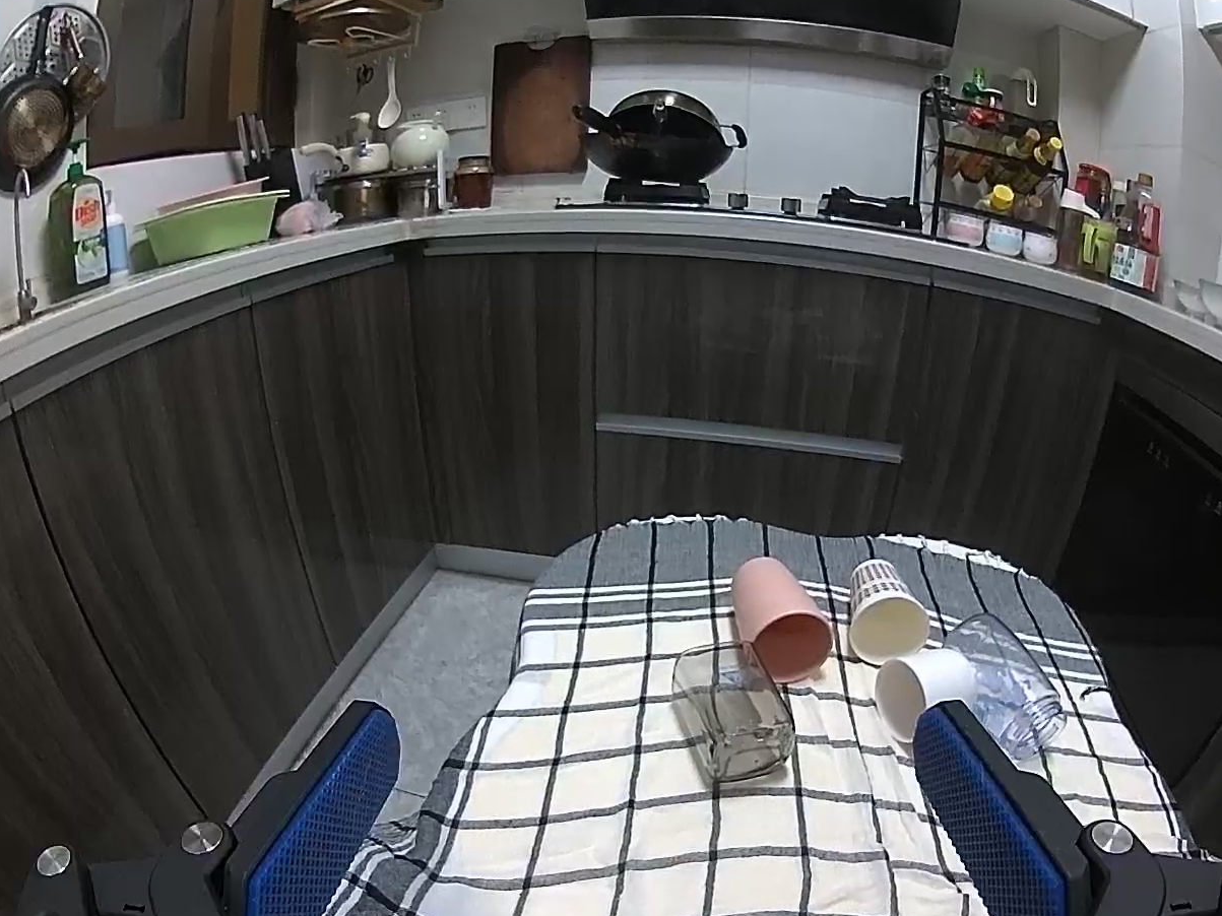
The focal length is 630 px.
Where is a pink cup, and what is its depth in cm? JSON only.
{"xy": [779, 619], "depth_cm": 51.6}
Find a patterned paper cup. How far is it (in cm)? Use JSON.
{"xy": [887, 610], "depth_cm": 51.5}
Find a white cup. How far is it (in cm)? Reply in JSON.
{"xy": [922, 687], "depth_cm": 42.5}
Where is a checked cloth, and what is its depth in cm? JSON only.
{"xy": [663, 874], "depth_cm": 35.5}
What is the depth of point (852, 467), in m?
1.16
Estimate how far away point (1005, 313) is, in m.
0.95
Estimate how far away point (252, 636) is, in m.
0.79
